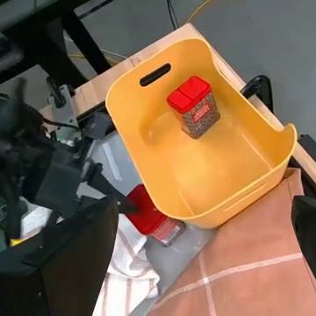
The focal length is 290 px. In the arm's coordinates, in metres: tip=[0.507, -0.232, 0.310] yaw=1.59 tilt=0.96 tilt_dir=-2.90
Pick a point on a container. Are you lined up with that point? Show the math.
Container: pixel (154, 219)
Spot straight below the gripper: (259, 295)
Offset right in the image ≈ -0.118 m
Offset up in the image ≈ 0.088 m
Image right, in the arm's axes = (cos(yaw), sin(yaw)) = (cos(1.59), sin(1.59)) = (-0.019, 1.000)
Image up, in the arm's axes = (-sin(yaw), cos(yaw)) = (-1.000, -0.019)
Move = offset right · image right + offset up · image up = -0.118 · (-0.019, 1.000) + 0.088 · (-1.000, -0.019) = (-0.086, -0.120) m
Goal = tip + move = (0.507, -0.232) + (-0.086, -0.120) = (0.421, -0.352) m
Length of the move = √((-0.086)² + (-0.120)²) = 0.148 m
Lined up (within 0.02 m)? 0.148 ≥ 0.02, so no
